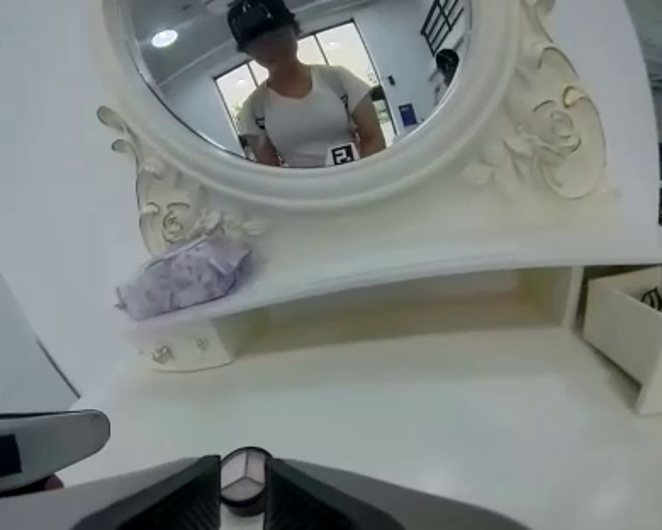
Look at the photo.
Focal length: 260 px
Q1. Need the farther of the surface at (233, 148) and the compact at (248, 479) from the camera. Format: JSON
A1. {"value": "surface at (233, 148)"}

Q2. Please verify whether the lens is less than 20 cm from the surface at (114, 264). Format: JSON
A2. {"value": false}

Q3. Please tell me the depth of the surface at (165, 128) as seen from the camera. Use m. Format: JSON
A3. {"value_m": 0.29}

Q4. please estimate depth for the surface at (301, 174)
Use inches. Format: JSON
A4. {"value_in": 12}

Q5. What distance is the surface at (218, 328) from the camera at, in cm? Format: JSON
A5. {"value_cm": 27}

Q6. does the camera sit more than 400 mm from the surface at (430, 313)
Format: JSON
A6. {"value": false}

